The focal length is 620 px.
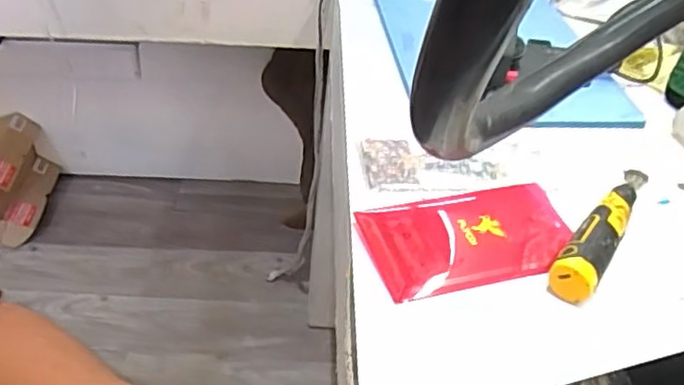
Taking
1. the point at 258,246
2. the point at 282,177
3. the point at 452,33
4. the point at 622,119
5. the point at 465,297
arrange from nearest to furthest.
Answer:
1. the point at 452,33
2. the point at 465,297
3. the point at 622,119
4. the point at 258,246
5. the point at 282,177

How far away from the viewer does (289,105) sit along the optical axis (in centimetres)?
148.2

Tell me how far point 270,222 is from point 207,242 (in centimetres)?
18.0

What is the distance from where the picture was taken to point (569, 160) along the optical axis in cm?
56.1

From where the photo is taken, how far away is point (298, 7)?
2.950ft

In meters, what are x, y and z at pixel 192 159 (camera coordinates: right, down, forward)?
(-0.410, -0.091, 1.667)

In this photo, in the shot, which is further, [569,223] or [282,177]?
[282,177]

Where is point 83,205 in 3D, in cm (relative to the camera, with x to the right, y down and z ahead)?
(-68.2, 3.4, 157.5)

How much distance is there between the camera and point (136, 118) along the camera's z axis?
1553 millimetres

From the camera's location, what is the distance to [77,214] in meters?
1.537

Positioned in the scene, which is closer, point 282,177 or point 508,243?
point 508,243

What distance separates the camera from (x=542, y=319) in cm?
44.7

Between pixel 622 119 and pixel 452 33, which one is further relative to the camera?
pixel 622 119

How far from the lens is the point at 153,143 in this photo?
161.2 centimetres

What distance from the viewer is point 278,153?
1.682 m

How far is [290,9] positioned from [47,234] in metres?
0.928

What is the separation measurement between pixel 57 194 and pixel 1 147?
0.192 m

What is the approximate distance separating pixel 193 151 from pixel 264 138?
0.650ft

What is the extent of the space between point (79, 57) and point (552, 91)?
131.9 cm

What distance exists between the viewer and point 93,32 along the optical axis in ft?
2.881

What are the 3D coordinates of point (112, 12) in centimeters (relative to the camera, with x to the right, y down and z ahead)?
(-32.6, -25.4, 86.9)

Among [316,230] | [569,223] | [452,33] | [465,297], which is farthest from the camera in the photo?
[316,230]

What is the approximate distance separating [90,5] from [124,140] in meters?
0.769
